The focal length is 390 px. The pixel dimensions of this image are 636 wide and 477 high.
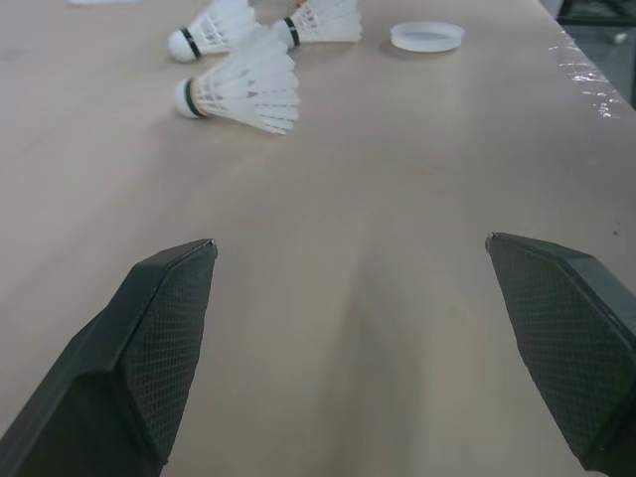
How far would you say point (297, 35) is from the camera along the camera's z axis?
341mm

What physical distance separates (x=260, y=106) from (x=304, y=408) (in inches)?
7.07

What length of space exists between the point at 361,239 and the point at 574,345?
0.11 meters

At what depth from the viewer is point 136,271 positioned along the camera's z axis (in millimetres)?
72

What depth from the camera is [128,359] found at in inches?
2.27

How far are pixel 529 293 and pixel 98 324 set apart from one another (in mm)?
82

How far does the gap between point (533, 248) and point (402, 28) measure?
35.9cm

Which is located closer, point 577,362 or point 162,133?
point 577,362

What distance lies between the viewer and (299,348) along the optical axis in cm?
13.1

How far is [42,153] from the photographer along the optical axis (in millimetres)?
243

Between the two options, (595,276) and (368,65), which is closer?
(595,276)

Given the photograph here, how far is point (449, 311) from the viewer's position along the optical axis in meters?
0.14

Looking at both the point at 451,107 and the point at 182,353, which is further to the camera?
the point at 451,107

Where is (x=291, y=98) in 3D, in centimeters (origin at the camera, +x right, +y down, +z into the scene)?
(-1.8, -8.8, 25.0)

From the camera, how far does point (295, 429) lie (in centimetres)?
11.1

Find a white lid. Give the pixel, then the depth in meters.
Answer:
(426, 36), 0.368 meters

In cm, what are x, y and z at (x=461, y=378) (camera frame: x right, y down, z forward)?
(4.4, 4.4, 12.1)

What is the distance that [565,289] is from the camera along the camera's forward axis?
69 millimetres
